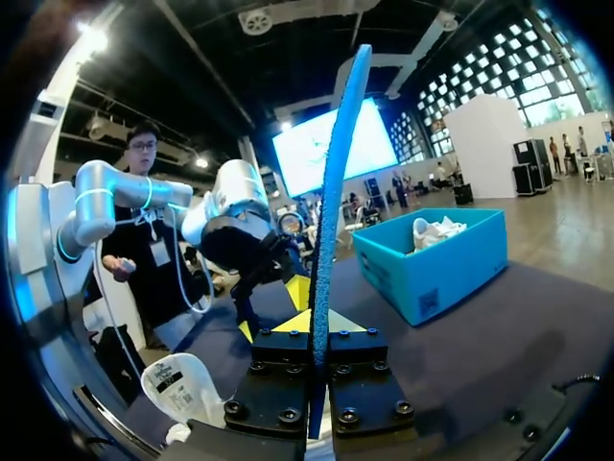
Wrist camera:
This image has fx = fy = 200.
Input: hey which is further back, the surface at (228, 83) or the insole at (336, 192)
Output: I think the surface at (228, 83).
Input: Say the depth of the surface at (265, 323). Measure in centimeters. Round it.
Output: I'd say 52 centimeters.
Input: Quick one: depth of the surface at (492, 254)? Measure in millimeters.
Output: The depth is 316 millimeters.
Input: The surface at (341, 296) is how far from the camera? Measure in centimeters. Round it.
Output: 55 centimeters.
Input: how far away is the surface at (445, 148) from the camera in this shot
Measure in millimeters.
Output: About 5039 millimeters.
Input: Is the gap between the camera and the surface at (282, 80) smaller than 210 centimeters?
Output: No
